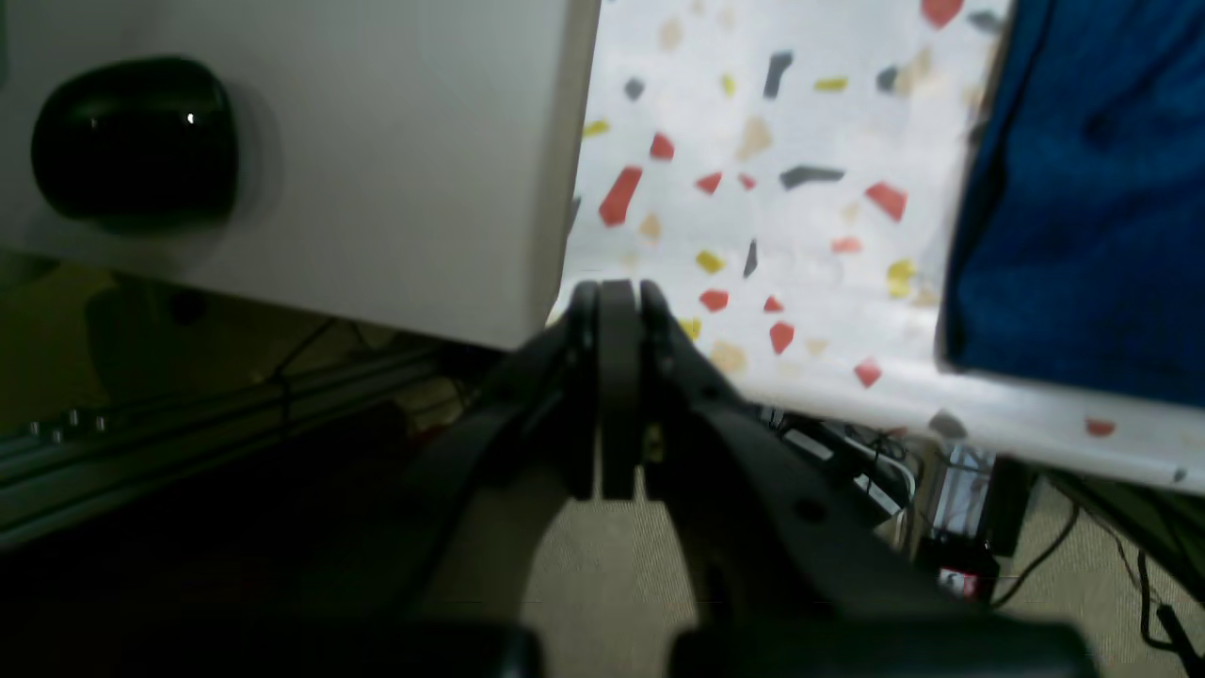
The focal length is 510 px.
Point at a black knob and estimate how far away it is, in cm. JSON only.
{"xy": [131, 136], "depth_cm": 20.8}
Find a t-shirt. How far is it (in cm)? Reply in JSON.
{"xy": [1082, 187], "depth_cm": 14.9}
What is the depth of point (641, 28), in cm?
16.6
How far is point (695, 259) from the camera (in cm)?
17.9
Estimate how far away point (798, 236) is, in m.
0.17
